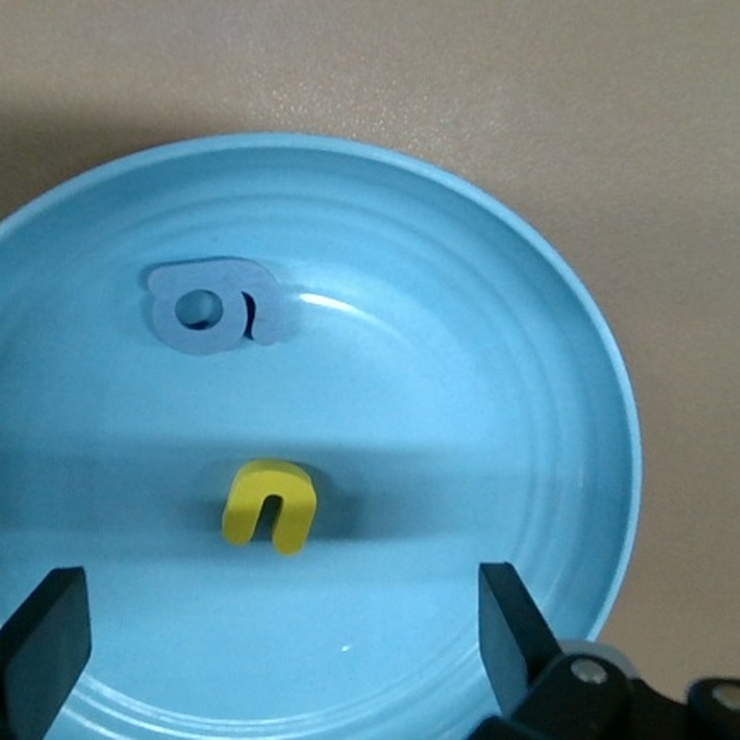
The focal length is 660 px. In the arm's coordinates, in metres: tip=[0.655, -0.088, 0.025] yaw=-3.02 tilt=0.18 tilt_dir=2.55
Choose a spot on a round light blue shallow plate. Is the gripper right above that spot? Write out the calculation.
Round light blue shallow plate: at (445, 381)
Spot straight below the gripper: (279, 536)
Error right in the image ≈ 0.048 m
Error up in the image ≈ 0.039 m
Image right, in the arm's axes = (cos(yaw), sin(yaw)) = (cos(-3.02), sin(-3.02)) = (-0.993, -0.121)
Image up, in the arm's axes = (-sin(yaw), cos(yaw)) = (0.121, -0.993)
Move = error right * image right + error up * image up = 0.048 * (-0.993, -0.121) + 0.039 * (0.121, -0.993) = (-0.043, -0.045) m
Target = tip + move = (0.655, -0.088) + (-0.043, -0.045) = (0.612, -0.133) m
Length of the move = sqrt((-0.043)^2 + (-0.045)^2) = 0.062 m
Lined up (within 0.02 m)? 0.062 >= 0.02, so no
